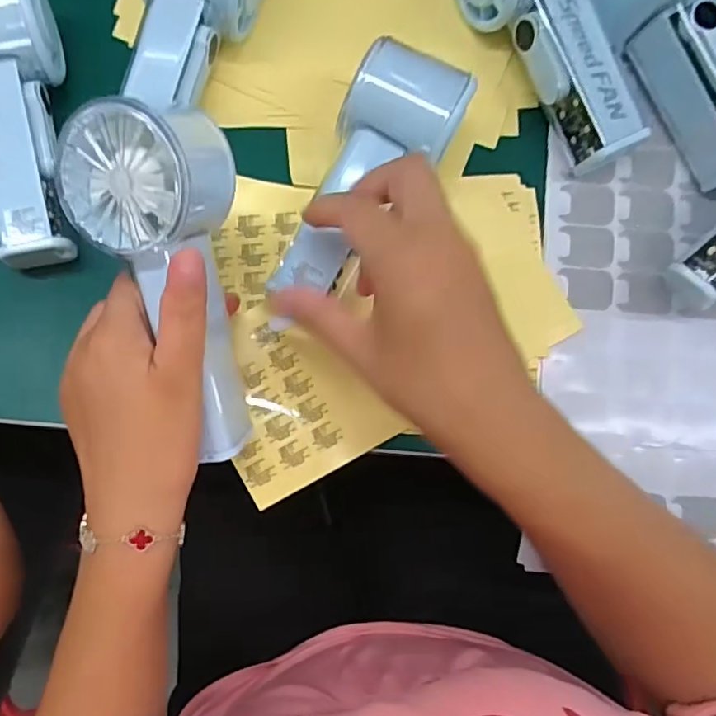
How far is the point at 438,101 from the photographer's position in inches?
12.52

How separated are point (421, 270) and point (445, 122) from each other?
0.125 metres

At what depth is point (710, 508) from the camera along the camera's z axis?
1.184 feet

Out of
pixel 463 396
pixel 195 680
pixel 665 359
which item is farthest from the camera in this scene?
pixel 195 680

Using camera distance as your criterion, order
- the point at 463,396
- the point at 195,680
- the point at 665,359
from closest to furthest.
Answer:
1. the point at 463,396
2. the point at 665,359
3. the point at 195,680

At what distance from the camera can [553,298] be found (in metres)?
0.367

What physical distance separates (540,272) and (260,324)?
0.172 metres

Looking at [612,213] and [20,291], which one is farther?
[612,213]

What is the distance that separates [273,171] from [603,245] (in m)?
0.205

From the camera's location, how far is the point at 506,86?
396 mm

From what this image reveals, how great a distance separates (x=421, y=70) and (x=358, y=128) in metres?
0.040

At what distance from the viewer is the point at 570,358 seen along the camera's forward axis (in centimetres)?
36.3

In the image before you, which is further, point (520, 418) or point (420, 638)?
point (420, 638)

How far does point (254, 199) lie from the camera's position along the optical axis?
0.347m

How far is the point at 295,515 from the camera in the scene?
517 millimetres

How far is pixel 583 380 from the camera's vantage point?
0.361 meters

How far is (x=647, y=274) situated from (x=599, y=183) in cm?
6.4

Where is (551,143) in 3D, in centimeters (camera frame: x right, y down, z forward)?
(11.1, -12.5, 39.2)

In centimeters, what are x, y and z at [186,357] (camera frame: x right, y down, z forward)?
(-7.2, 0.1, 22.4)

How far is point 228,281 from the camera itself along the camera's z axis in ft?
1.083

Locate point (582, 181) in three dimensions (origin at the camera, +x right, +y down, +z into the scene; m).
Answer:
(0.130, -0.102, 0.392)

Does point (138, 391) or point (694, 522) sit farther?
point (694, 522)
